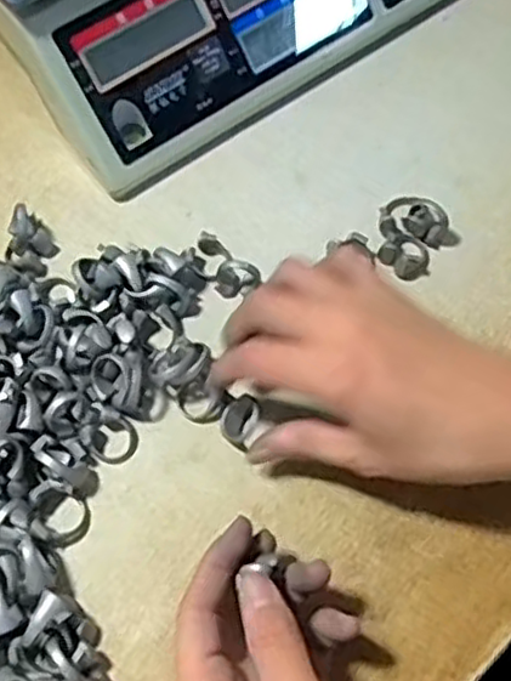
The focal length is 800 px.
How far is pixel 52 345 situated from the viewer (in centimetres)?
38.6

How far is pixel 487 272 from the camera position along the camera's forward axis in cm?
41.1

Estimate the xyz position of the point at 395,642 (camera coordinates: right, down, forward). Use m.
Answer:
(0.057, 0.123, 0.337)

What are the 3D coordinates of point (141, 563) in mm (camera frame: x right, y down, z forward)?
(-50, 96, 350)

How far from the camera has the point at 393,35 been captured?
471 mm

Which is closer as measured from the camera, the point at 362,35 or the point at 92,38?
the point at 92,38

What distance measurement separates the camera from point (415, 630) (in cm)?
33.9

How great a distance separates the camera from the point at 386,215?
16.23 inches

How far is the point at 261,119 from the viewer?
449mm

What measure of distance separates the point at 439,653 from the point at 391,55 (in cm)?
32.6

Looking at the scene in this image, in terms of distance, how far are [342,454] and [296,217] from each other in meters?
0.15

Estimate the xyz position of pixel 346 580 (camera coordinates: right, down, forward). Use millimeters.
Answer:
(38, 101, 347)

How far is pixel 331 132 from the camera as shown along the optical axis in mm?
448

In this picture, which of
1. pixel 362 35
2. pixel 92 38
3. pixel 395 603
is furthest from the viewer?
pixel 362 35

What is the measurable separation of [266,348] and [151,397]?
81 millimetres

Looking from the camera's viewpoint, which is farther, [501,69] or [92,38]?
[501,69]

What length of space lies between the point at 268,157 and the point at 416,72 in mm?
107

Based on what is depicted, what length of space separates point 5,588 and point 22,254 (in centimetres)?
17.0

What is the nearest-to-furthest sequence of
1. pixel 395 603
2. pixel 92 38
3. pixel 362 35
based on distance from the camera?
pixel 395 603 < pixel 92 38 < pixel 362 35

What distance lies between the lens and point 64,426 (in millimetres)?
370

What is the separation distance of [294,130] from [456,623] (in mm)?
266

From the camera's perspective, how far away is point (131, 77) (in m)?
0.41

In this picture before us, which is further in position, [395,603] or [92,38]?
[92,38]
